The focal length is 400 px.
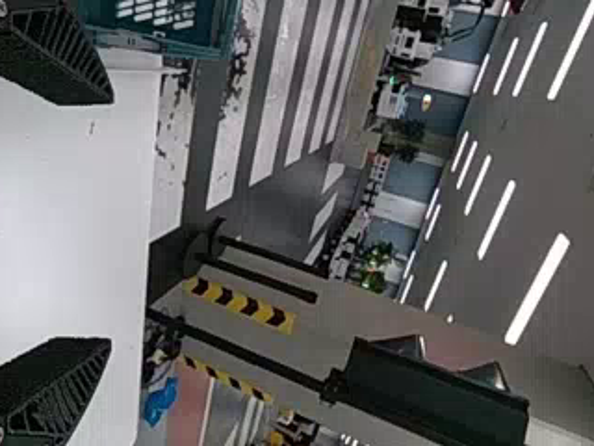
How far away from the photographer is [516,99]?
7402 mm

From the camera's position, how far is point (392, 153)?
559.48 inches

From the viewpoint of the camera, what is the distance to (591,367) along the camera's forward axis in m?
2.82

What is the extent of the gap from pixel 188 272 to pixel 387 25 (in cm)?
591.3

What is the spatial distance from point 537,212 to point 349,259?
6.00m

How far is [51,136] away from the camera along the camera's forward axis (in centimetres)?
43.1

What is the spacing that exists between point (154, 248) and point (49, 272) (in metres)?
1.79

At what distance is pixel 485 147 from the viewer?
28.755 feet

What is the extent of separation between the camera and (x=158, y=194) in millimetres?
2067

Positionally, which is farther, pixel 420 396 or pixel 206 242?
pixel 206 242

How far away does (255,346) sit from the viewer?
2.71 meters

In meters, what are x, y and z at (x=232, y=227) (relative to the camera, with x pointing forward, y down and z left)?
(3.326, 0.038, 0.539)

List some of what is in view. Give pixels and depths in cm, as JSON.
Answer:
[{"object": "striped floor", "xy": [270, 103], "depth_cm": 323.7}]

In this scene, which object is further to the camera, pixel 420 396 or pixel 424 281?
pixel 424 281

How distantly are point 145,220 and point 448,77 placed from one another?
47.758 feet

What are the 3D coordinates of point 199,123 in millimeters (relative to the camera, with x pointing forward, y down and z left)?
(2250, -566, 558)

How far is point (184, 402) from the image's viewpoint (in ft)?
10.82

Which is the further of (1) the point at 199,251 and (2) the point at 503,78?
(2) the point at 503,78
